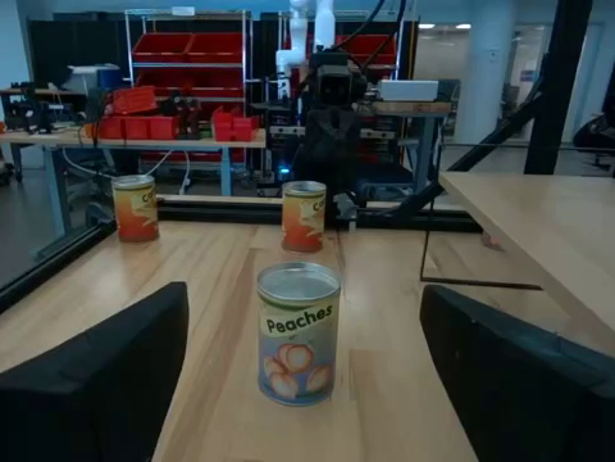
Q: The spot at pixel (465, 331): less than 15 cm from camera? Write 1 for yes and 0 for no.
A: 1
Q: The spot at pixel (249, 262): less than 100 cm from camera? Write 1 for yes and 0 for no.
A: 1
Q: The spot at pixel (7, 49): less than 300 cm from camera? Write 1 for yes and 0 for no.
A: 0
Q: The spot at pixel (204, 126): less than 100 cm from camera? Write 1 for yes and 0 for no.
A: 0
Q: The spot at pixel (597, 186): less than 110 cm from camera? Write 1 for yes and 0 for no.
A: 1
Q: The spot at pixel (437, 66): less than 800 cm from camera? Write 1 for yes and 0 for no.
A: 1
